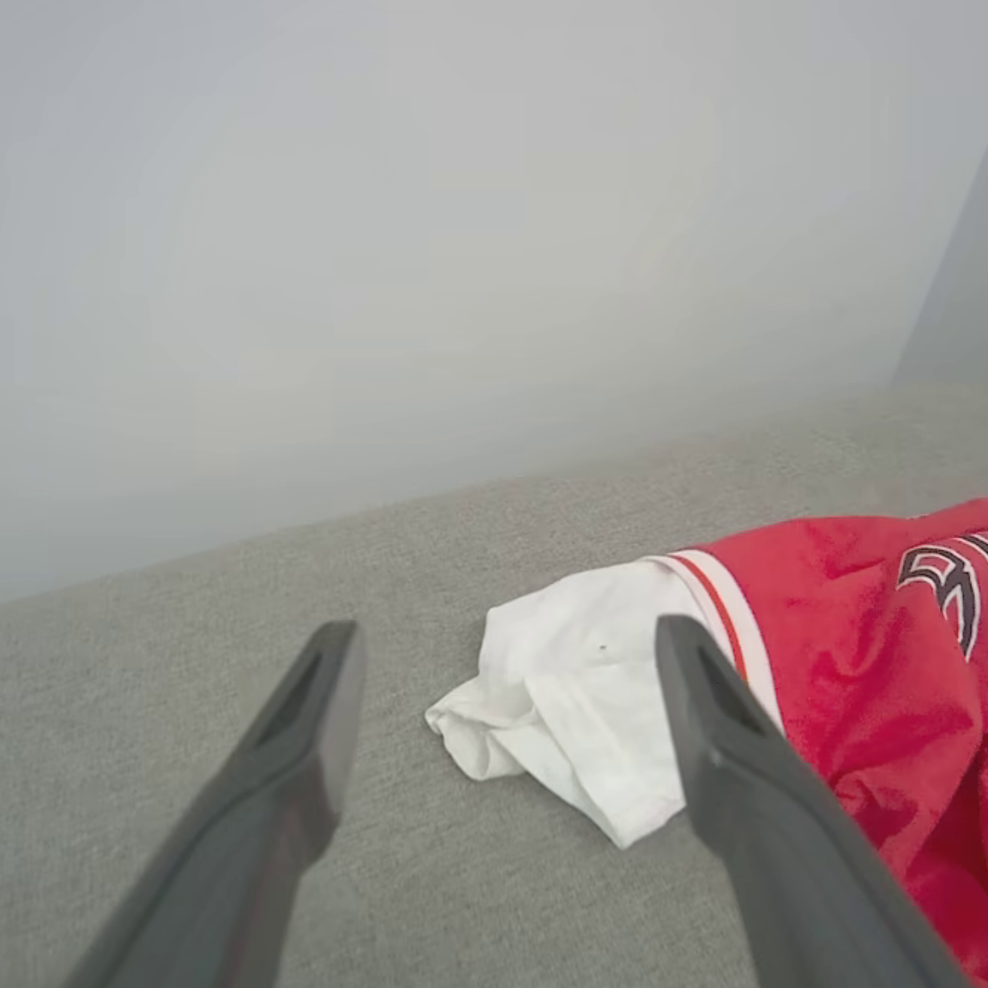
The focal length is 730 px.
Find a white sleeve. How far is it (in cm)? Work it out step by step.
Position in the image: (555, 717)
Endpoints: (542, 782), (646, 561)
Span in the image = sqrt((646 - 542)^2 + (782 - 561)^2) = 244 px
Real span: about 9.1 cm
Distance = focal length * real span / span in the image = 730 * 9.1 / 244 = 27.2 cm
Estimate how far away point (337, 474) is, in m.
0.560
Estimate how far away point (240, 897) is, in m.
0.064
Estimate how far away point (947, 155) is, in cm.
59.2
